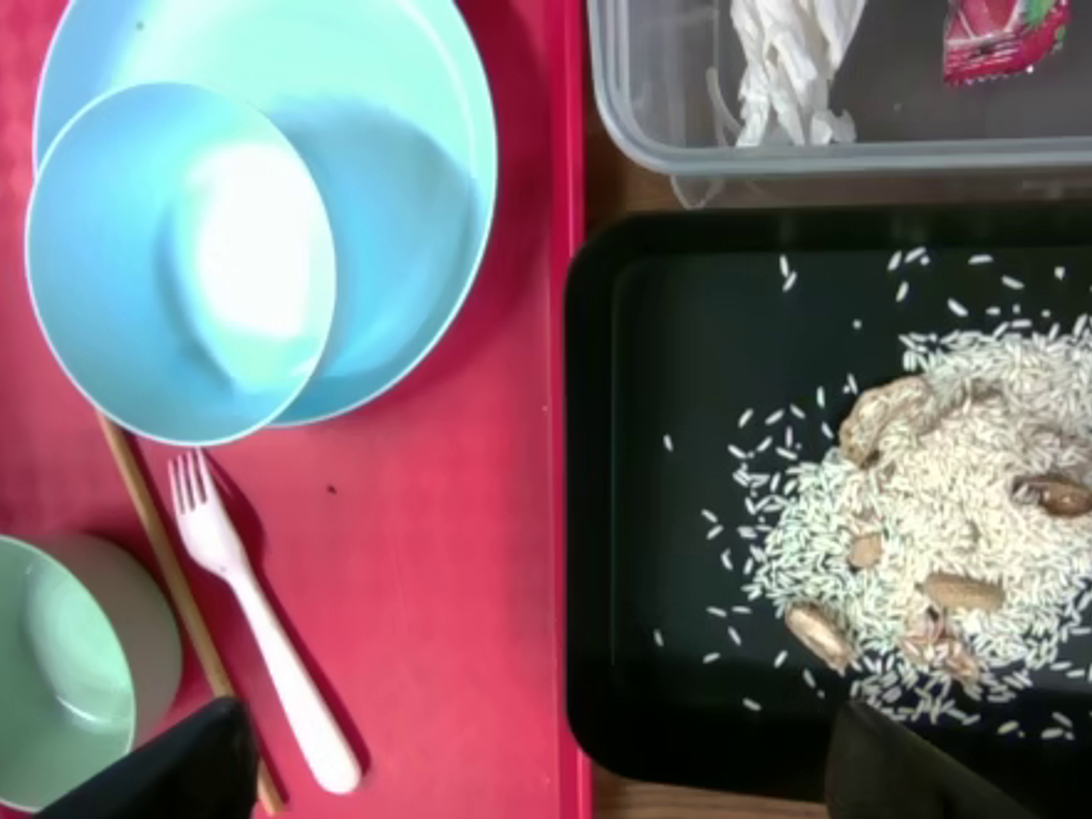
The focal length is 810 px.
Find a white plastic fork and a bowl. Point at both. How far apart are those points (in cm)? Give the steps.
White plastic fork: pixel (209, 533), depth ~ 32.7 cm
Bowl: pixel (182, 268), depth ~ 31.4 cm
Difference across the image ~ 10.5 cm
Depth difference = 32.7 - 31.4 = 1.3 cm
Straight-line distance = sqrt(difference across the image**2 + depth difference**2) = sqrt(10.5**2 + 1.3**2) = 10.6 cm
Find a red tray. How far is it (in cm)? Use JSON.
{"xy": [407, 543], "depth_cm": 31.8}
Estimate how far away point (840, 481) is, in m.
0.273
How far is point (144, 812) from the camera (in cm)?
6.9
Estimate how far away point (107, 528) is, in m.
0.350
